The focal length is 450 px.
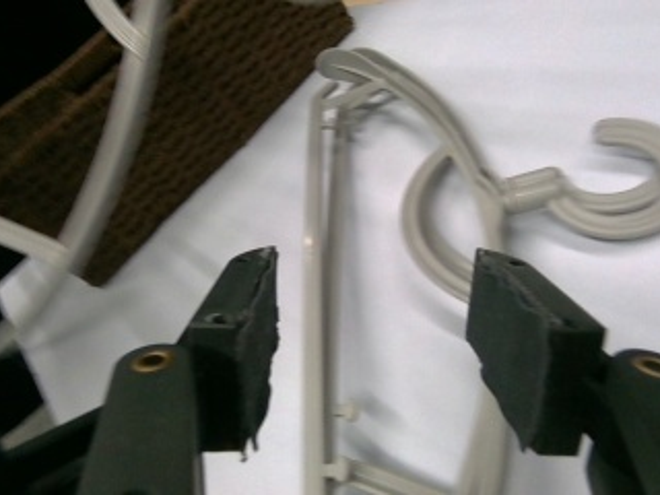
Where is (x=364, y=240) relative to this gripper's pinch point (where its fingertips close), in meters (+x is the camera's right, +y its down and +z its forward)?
(0.013, -0.011, 0.173)

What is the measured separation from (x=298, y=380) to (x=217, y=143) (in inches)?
10.10

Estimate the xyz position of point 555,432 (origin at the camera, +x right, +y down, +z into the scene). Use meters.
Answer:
(0.037, 0.030, 0.073)

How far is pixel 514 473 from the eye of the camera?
0.173 metres

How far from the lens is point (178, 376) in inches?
2.59

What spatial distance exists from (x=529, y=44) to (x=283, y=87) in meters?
0.224

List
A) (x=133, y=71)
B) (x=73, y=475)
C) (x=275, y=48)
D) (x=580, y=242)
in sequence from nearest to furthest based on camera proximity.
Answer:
(x=73, y=475) < (x=580, y=242) < (x=133, y=71) < (x=275, y=48)

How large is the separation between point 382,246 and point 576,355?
206 mm

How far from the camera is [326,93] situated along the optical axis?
14.96 inches

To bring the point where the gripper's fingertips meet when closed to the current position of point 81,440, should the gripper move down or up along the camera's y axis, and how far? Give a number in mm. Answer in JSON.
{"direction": "down", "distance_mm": 22}

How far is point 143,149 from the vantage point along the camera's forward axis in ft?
1.248

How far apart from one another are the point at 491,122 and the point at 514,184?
0.066m

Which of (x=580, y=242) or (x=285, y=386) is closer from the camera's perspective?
(x=580, y=242)

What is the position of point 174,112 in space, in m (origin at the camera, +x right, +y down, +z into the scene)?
(-0.134, -0.117, 0.386)

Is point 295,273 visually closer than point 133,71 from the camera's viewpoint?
Yes

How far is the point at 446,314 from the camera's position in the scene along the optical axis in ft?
0.743

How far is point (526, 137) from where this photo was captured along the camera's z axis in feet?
0.887

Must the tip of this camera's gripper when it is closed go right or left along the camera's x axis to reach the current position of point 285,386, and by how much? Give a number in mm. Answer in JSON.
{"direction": "left", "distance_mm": 33}

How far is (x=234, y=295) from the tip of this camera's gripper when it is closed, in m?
0.040

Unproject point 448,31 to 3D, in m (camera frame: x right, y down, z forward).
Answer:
(0.102, -0.186, 0.385)

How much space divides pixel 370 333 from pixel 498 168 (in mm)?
125

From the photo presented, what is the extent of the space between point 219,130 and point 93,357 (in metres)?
0.221

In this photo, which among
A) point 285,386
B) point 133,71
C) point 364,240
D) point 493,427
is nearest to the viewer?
point 493,427

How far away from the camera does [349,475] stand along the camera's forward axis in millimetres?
182

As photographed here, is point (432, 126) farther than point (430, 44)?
No

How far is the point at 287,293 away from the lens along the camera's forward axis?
0.288m

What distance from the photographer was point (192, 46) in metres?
0.380
